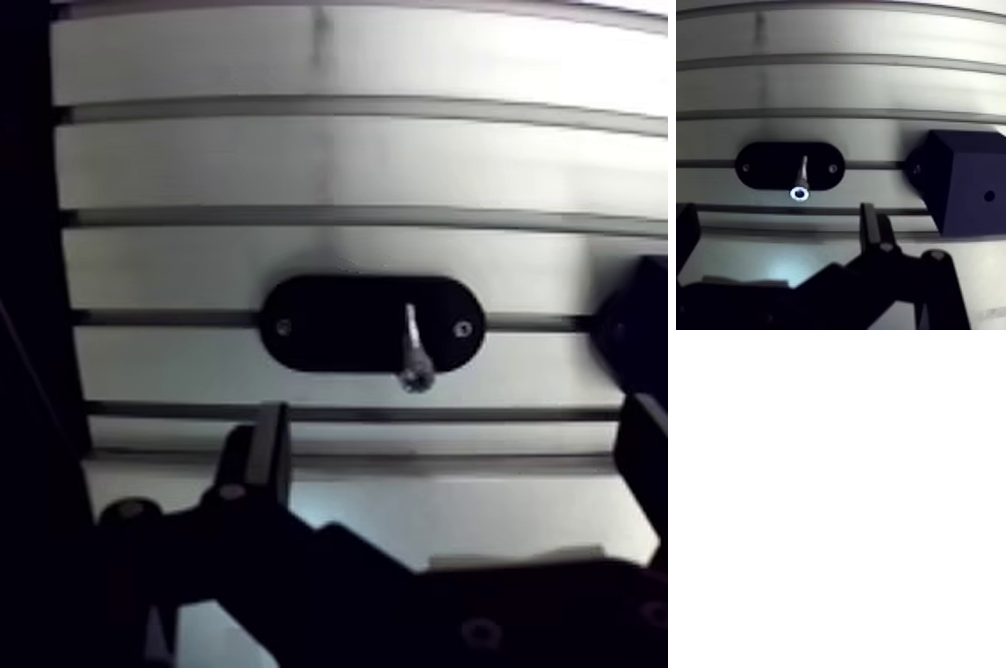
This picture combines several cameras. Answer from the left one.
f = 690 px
The real width of the black oval holder located at (361, 324) is roughly 1.7 inches.
A ruler laid along the black oval holder located at (361, 324) would read about 4.1 inches.
The actual distance between the slotted worktop located at (476, 159) and the black oval holder located at (361, 324) is close to 3.6 inches.
The range from the camera to the black oval holder located at (361, 324) is 12.0 inches.
